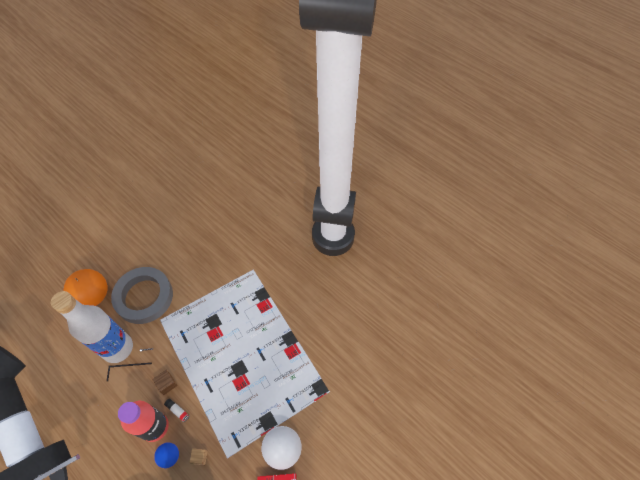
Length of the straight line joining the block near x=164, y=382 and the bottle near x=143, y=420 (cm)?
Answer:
11.2 centimeters.
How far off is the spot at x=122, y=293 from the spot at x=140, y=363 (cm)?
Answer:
14.9 centimeters.
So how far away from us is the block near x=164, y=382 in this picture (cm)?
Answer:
85.5 centimeters.
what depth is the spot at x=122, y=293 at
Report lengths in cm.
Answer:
95.2 centimeters.
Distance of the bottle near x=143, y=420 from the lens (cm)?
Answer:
74.6 centimeters.
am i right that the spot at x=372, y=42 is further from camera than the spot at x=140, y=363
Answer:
Yes.
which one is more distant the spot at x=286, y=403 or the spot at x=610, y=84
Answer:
The spot at x=610, y=84.
